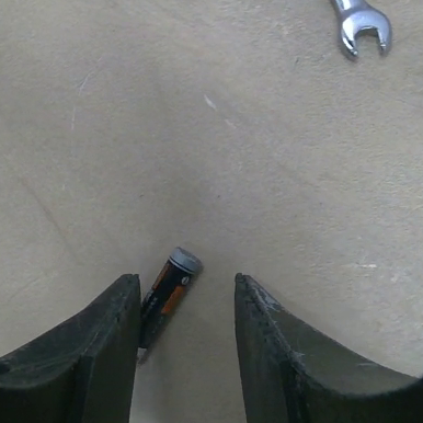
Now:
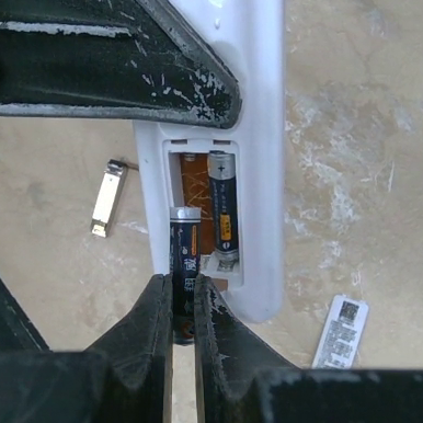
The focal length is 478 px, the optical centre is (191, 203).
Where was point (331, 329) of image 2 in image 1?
out of view
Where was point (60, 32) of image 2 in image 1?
moved
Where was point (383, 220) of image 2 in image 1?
out of view
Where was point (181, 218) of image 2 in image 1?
moved
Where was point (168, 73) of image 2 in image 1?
moved
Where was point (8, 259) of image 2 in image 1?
out of view
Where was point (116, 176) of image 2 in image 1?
out of view
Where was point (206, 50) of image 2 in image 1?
moved
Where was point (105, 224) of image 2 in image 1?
out of view
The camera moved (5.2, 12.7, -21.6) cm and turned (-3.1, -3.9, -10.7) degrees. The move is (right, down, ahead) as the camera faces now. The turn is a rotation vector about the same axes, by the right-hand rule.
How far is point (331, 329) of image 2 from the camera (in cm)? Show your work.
Same point in image 1: out of view, so can't triangulate
Estimated depth ≈ 32.1 cm
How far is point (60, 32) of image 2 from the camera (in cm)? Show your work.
Same point in image 1: it moved, so can't triangulate
Estimated depth ≈ 12.5 cm
